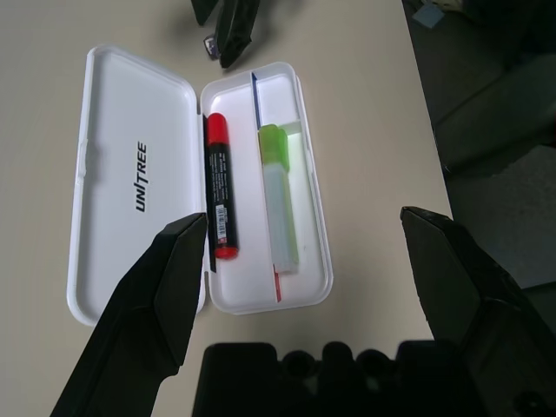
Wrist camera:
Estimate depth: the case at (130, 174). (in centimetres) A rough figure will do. It's 24 cm away.
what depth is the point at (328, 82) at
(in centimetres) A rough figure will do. The camera is 28 cm from the point at (328, 82).
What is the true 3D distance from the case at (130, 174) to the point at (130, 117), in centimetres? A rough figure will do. The distance is about 5 cm.
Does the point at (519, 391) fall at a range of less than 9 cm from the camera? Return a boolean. True
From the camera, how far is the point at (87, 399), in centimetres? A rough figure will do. About 6 cm.
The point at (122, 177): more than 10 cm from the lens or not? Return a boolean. True
